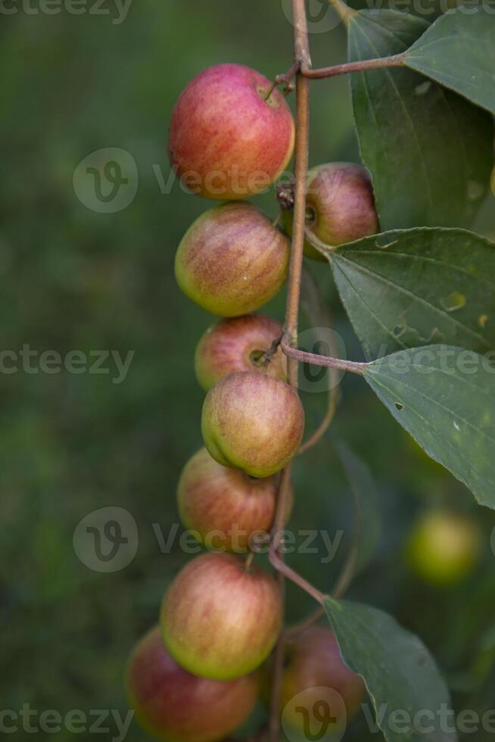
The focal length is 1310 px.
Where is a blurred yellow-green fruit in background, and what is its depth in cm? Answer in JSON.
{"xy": [443, 547], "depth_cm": 48.5}
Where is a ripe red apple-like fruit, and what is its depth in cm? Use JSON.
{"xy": [230, 134], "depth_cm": 30.2}
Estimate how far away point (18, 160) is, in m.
0.655
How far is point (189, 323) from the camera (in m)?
0.611
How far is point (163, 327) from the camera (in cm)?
63.7
